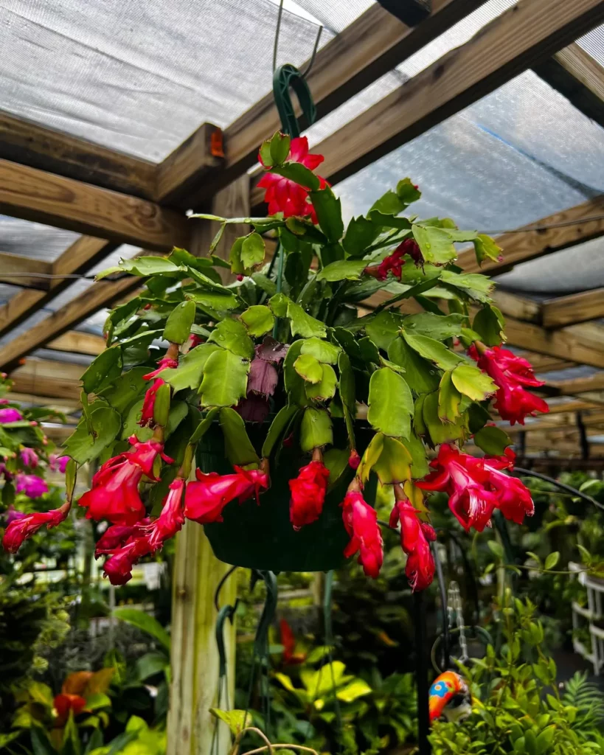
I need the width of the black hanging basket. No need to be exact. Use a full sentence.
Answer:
Edge to edge, the black hanging basket spans 176 mm.
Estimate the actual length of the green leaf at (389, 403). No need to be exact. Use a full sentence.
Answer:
The real-world length of the green leaf at (389, 403) comes to approximately 64 mm.
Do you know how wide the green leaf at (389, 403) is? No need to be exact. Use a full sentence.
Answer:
The span of the green leaf at (389, 403) from edge to edge is 39 mm.
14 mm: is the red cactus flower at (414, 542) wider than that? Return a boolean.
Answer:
True
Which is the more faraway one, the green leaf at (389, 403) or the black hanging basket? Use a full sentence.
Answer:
Of the green leaf at (389, 403) and the black hanging basket, the more remote from the camera is the black hanging basket.
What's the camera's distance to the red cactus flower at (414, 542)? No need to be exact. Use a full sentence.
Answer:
The z-distance from the camera to the red cactus flower at (414, 542) is 661 mm.
